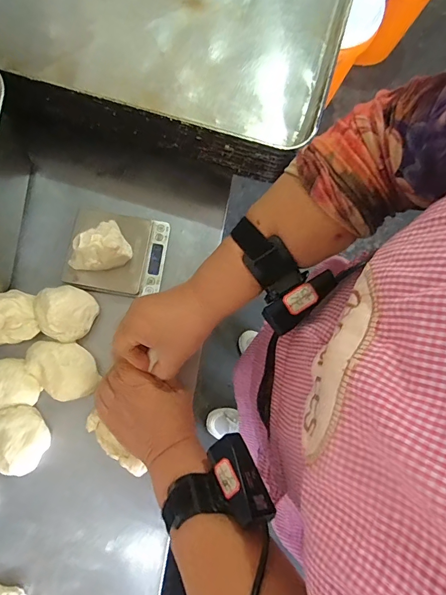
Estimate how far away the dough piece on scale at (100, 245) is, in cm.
46.5
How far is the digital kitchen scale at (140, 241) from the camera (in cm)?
49.5
